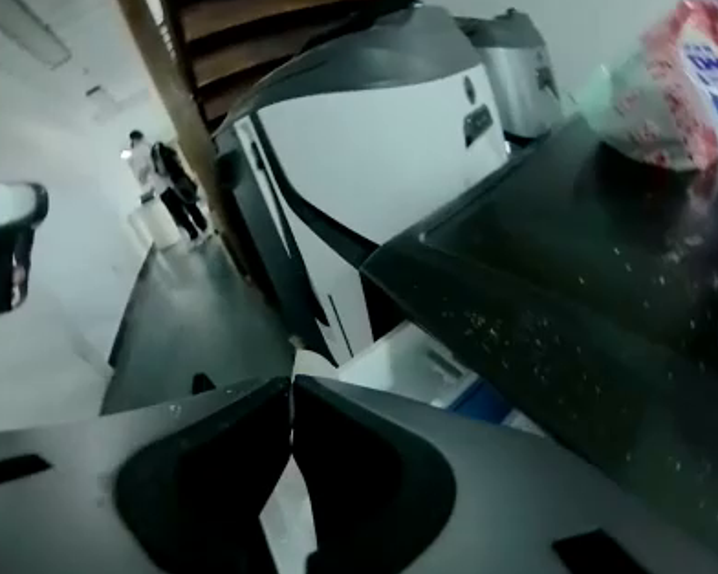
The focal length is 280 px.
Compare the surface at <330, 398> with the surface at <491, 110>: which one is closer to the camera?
It's the surface at <330, 398>.
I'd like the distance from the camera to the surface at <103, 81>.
Its depth is about 174.5 cm.
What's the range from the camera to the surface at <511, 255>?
Roughly 19.0 cm from the viewpoint.
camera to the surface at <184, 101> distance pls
Approximately 97.3 cm.
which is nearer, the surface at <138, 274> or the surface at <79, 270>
the surface at <79, 270>
